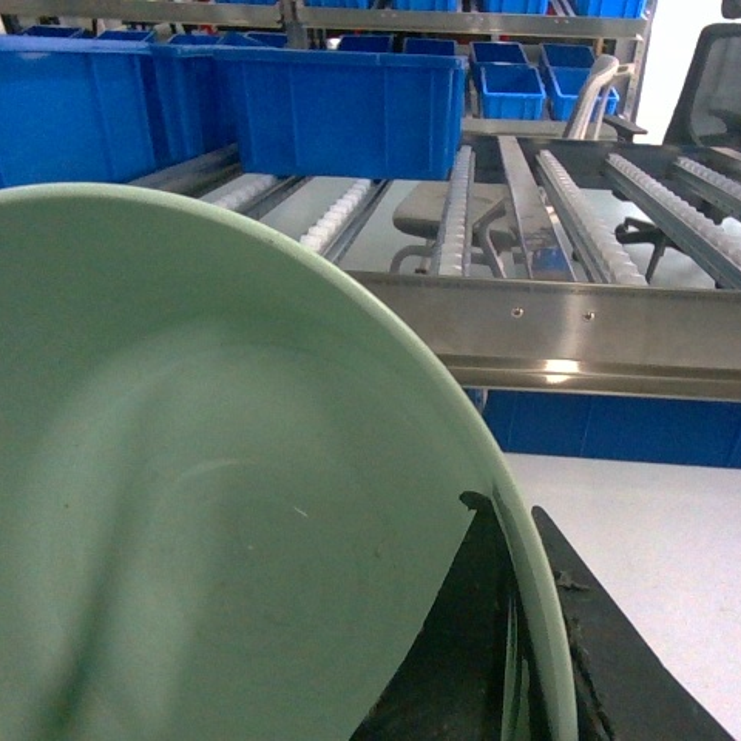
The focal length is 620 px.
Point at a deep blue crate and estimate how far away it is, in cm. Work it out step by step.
Location: (414, 107)
Edge pixels: (239, 110), (460, 118)
Apparent size = √((460 - 239)² + (118 - 110)²) = 221 px
True size ≈ 33.4 cm
Depth = focal length × true size / apparent size = 620 × 33.4 / 221 = 93.7 cm
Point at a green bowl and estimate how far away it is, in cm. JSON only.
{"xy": [215, 459], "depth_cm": 11.5}
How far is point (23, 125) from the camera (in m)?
0.600
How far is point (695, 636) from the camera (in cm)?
45.9
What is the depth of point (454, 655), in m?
0.067
